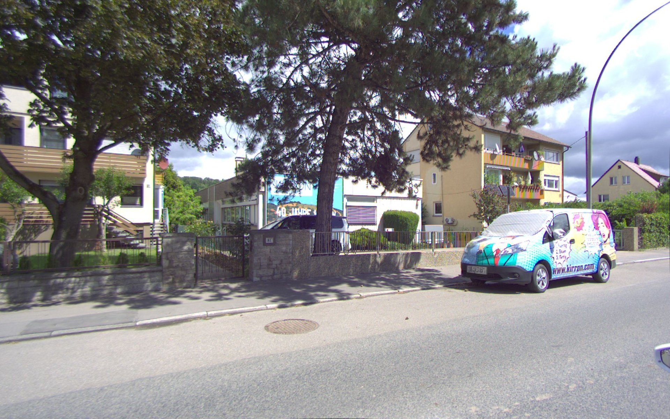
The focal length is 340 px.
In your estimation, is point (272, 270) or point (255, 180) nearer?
point (272, 270)

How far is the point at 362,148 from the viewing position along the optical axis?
13.5 m

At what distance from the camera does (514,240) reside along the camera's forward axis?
7.43m

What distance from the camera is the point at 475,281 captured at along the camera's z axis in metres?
8.46

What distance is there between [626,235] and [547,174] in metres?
19.3

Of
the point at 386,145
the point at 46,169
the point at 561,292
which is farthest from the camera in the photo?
the point at 46,169

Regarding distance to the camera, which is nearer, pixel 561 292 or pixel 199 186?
pixel 561 292

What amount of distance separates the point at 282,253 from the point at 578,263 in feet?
23.6

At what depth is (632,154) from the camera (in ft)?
196

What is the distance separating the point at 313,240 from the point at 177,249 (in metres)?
3.28

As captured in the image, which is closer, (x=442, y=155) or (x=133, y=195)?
(x=442, y=155)

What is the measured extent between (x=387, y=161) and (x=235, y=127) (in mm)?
5781

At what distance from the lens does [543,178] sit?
35.8 metres

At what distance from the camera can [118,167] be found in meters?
16.6

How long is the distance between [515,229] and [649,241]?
59.8 ft

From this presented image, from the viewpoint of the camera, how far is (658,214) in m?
20.3

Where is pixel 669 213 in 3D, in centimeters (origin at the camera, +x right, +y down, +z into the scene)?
(2034, 6, 2103)

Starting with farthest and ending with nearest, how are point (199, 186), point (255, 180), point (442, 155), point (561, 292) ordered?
1. point (199, 186)
2. point (255, 180)
3. point (442, 155)
4. point (561, 292)

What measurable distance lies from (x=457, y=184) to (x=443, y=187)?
1.71m

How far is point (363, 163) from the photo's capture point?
1277 centimetres

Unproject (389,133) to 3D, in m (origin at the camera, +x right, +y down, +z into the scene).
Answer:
(1.77, -2.54, 11.58)

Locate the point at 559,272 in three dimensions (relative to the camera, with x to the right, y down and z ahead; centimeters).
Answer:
(512, 135, 795)

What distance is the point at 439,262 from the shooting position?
11.1 metres
